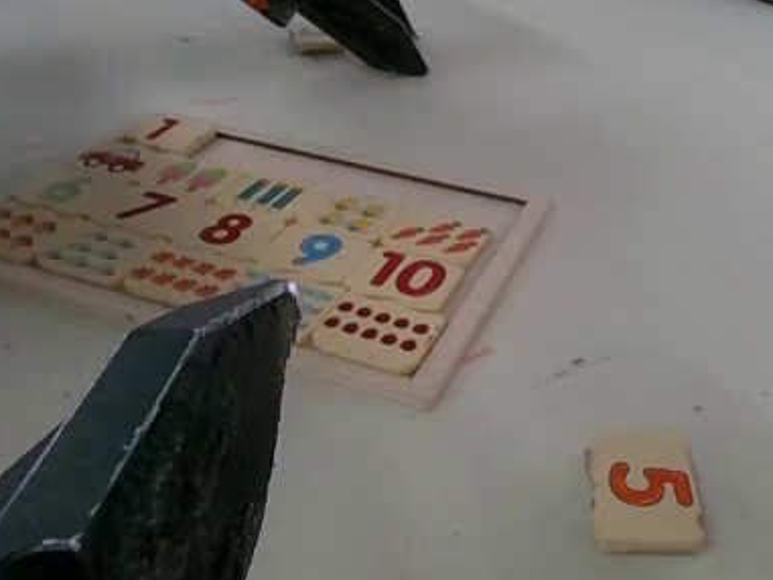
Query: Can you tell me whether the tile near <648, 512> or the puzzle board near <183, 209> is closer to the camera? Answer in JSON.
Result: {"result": "tile"}
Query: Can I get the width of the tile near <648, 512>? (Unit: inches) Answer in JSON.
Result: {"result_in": 1.1}
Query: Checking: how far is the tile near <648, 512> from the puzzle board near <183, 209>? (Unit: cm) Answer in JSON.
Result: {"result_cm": 20.6}
